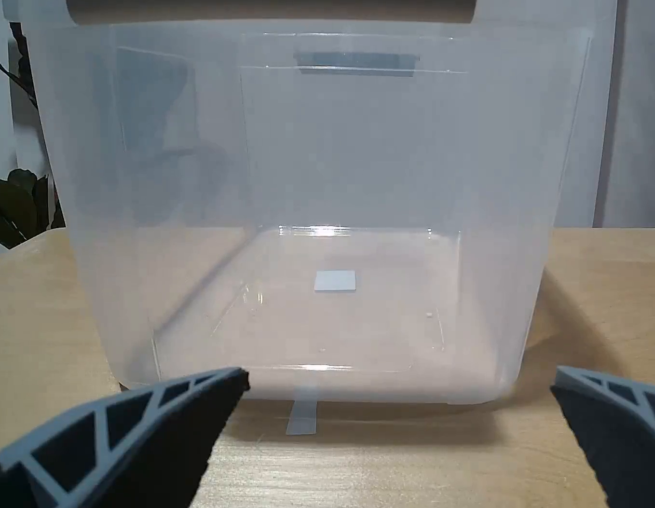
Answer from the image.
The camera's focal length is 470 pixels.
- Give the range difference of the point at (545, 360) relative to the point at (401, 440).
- 2.3 inches
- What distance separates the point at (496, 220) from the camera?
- 8.2 inches
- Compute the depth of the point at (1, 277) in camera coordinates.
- 17.6 inches
